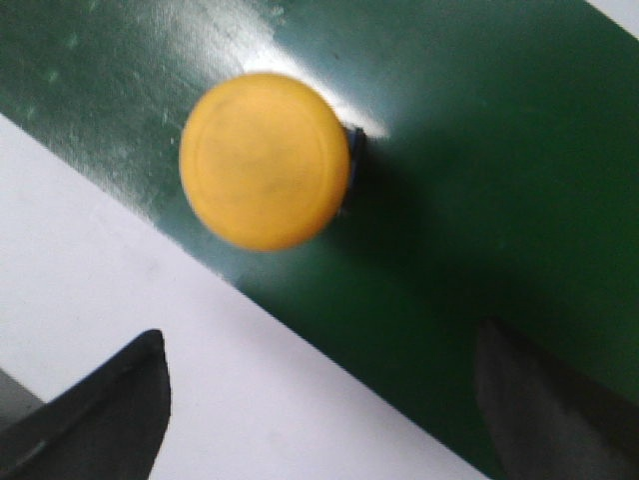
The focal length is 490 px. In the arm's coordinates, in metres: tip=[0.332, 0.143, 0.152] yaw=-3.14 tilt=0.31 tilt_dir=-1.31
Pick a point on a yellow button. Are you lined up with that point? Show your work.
Yellow button: at (265, 167)
Where the gripper would land: (338, 303)
Offset right in the picture ≈ -0.010 m
Offset up in the picture ≈ 0.046 m
Picture right, in the arm's axes = (cos(yaw), sin(yaw)) = (cos(-3.14), sin(-3.14)) = (-1.000, -0.002)
Picture up, in the arm's axes = (-sin(yaw), cos(yaw)) = (0.002, -1.000)
Move = offset right * picture right + offset up * picture up = -0.010 * (-1.000, -0.002) + 0.046 * (0.002, -1.000) = (0.010, -0.046) m
New position = tip + move = (0.332, 0.143) + (0.010, -0.046) = (0.342, 0.097) m
Distance to move = sqrt(0.010^2 + (-0.046)^2) = 0.047 m
Lined up (within 0.02 m)? 0.047 >= 0.02, so no
